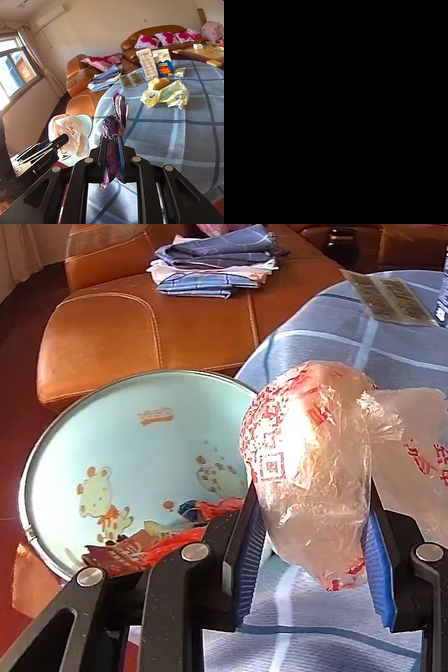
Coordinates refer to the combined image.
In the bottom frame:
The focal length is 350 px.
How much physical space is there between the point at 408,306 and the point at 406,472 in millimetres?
367

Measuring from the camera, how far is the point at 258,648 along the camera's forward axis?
242 millimetres

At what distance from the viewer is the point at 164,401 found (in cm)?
35.3

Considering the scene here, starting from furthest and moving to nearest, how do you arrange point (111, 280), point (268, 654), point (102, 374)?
point (111, 280) > point (102, 374) > point (268, 654)

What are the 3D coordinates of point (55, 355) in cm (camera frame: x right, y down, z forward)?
(-47.0, -22.4, 86.4)

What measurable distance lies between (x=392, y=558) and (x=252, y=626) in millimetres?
195

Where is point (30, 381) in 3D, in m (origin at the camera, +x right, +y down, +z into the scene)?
(-0.899, -0.255, 1.425)

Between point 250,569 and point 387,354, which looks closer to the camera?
point 250,569

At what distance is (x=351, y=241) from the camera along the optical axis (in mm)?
1554

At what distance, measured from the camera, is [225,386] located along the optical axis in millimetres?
316

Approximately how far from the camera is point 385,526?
0.08 metres

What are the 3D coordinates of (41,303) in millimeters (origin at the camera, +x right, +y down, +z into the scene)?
(-1288, -884, 2023)

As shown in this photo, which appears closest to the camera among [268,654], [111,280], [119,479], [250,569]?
[250,569]

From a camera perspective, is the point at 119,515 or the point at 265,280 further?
the point at 265,280

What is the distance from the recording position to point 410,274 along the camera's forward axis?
438mm

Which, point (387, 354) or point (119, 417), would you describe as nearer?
point (387, 354)

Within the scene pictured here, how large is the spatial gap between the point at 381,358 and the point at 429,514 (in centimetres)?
24.5

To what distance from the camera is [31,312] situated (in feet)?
6.41

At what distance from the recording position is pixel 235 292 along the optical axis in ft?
2.96

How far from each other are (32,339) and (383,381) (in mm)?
1932

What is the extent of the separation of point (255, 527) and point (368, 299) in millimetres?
374

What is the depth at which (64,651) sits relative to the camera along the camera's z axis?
6.0 cm
